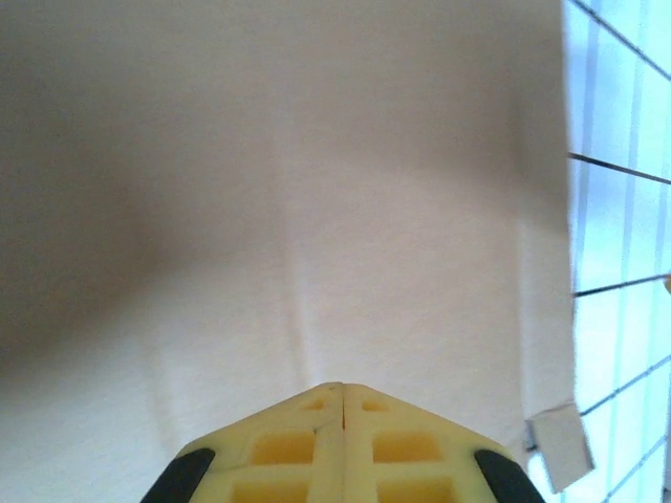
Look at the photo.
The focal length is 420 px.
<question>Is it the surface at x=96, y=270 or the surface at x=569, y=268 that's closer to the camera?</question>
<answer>The surface at x=96, y=270</answer>
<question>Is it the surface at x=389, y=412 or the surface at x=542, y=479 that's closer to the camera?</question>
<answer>The surface at x=389, y=412</answer>
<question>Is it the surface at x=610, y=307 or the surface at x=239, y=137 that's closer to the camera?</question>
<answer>The surface at x=239, y=137</answer>
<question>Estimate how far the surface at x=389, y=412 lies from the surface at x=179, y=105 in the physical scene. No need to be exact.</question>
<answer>10 centimeters</answer>
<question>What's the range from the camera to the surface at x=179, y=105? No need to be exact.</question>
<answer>12 centimeters</answer>
